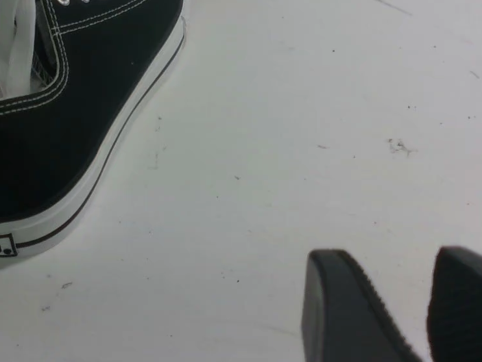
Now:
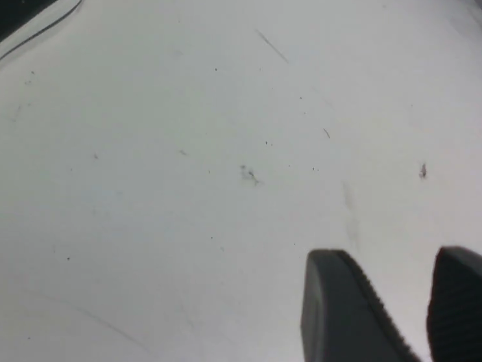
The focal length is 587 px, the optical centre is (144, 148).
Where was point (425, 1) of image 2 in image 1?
out of view
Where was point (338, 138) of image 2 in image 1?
out of view
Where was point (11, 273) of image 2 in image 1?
[191, 311]
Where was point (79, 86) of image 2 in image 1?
[204, 116]
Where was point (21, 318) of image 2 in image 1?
[211, 350]
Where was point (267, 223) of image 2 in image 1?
[432, 192]
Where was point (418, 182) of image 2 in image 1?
out of view
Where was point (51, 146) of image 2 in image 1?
[194, 182]
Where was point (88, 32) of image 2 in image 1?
[198, 61]
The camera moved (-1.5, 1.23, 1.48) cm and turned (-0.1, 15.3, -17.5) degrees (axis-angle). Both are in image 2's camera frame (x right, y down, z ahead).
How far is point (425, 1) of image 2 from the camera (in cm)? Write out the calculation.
In image 1: out of view, so can't triangulate
Estimated depth ~ 66.5 cm
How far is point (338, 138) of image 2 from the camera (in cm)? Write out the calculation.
In image 1: out of view, so can't triangulate
Estimated depth ~ 38.9 cm
